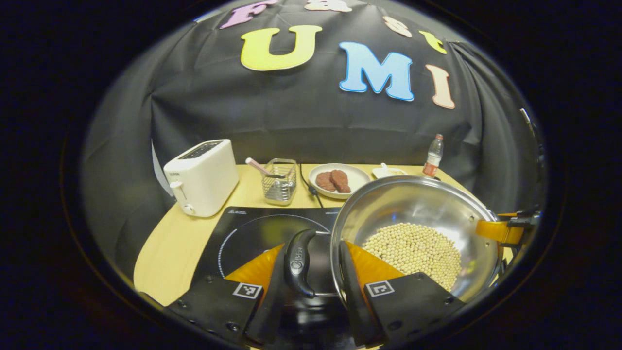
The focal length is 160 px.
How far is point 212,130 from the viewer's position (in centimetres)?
54.4

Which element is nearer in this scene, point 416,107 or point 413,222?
point 413,222

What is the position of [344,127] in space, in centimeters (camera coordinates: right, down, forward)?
(13.7, -23.4, 59.7)

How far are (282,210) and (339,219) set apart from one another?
194 mm

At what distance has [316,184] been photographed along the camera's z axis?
20.46 inches

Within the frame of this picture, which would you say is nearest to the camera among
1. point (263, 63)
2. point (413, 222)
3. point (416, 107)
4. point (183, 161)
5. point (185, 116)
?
point (413, 222)

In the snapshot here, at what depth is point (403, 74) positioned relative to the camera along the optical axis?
46.7 cm

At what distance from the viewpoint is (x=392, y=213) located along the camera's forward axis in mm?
227

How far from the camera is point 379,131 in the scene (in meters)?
0.607

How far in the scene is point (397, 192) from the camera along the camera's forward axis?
227 millimetres

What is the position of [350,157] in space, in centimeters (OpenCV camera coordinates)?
(17.4, -9.9, 66.8)

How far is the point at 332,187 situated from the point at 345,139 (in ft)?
0.872

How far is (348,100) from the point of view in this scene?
21.35 inches

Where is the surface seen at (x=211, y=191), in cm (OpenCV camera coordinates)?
(-25.5, 4.1, 34.0)

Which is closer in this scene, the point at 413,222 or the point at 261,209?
the point at 413,222

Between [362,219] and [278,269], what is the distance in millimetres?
150

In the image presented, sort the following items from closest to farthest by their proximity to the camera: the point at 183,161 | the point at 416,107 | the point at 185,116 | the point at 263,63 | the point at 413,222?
the point at 413,222 < the point at 183,161 < the point at 263,63 < the point at 185,116 < the point at 416,107

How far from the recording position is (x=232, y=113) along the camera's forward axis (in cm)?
52.2

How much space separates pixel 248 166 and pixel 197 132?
1.029ft

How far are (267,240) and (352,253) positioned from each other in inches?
7.42

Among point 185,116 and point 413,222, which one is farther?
point 185,116

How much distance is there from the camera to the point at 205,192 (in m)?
0.317

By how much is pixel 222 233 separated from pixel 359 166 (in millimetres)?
590
